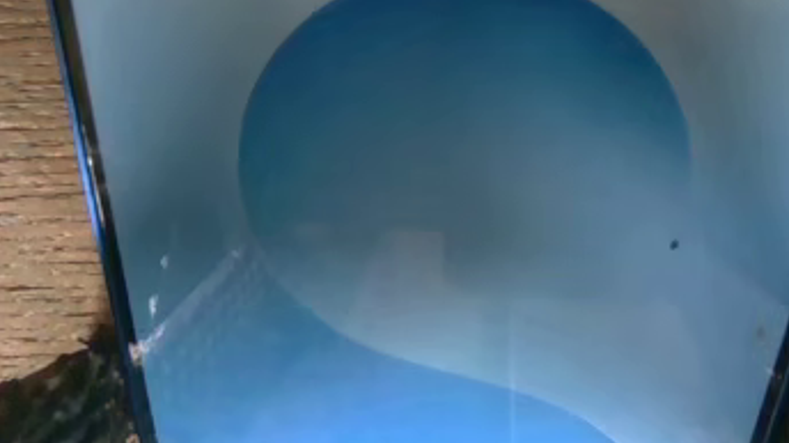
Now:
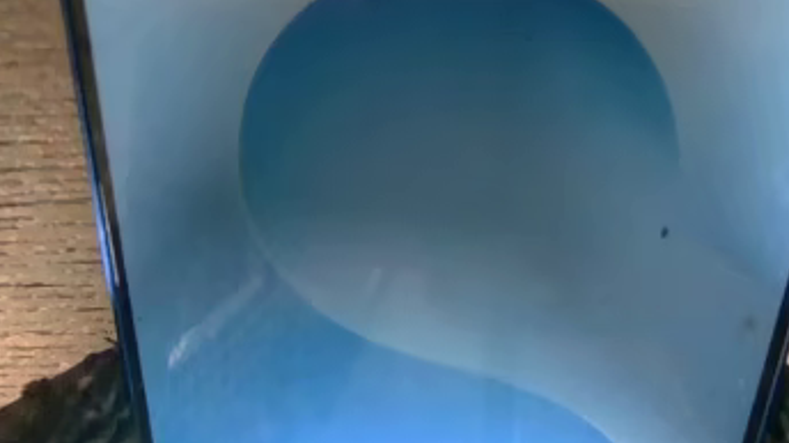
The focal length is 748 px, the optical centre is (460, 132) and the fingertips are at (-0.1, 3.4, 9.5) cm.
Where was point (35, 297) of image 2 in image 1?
[19, 301]
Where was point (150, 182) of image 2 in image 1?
[143, 173]
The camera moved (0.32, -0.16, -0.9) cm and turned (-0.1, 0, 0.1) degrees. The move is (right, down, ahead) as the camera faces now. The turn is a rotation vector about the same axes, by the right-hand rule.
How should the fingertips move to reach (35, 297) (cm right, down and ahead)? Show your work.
Match in image 1: (19, 301)
Lens distortion: small
Corrected for the turn = (19, 301) rotated by (0.1, 0, -0.1) degrees = (19, 300)
Disparity in x = 19 - 35 = -16 px
Pixels from centre = 19 - 460 = -441 px
Depth = (focal length * move right - pixels from centre * move ahead) / disparity = (748 * 0.32 - (-441) * (-0.9)) / (-16) = (239.36 - 396.9) / (-16) = -157.54 / (-16) = 9.8 cm
Right of the camera = (x - centre x) * depth / focal length = (35 - 460) * 9.8 / 748 = -5.6 cm
Down from the camera = (y - centre y) * depth / focal length = (297 - 132) * 9.8 / 748 = 2.2 cm
From the fingertips = (right, down, depth) - fingertips = (-5.6, 2.2, 9.8) - (-0.1, 3.4, 9.5) = (-5.5, -1.2, 0.3) cm
Between the fingers? no
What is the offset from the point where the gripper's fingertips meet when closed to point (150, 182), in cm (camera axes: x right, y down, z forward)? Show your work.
Match in image 1: (143, 173)
Lens distortion: small
Corrected for the turn = (143, 173) rotated by (0.1, 0, -0.1) degrees = (143, 172)
Disparity in y = 172 - 182 = -10 px
Pixels from centre = 172 - 132 = 40 px
Depth = (focal length * move down - pixels from centre * move ahead) / disparity = (748 * (-0.16) - 40 * (-0.9)) / (-10) = (-119.68 - (-36)) / (-10) = -83.68 / (-10) = 8.4 cm
Right of the camera = (x - centre x) * depth / focal length = (150 - 460) * 8.4 / 748 = -3.5 cm
Down from the camera = (y - centre y) * depth / focal length = (182 - 132) * 8.4 / 748 = 0.6 cm
From the fingertips = (right, down, depth) - fingertips = (-3.5, 0.6, 8.4) - (-0.1, 3.4, 9.5) = (-3.4, -2.8, -1.1) cm
Between the fingers? no
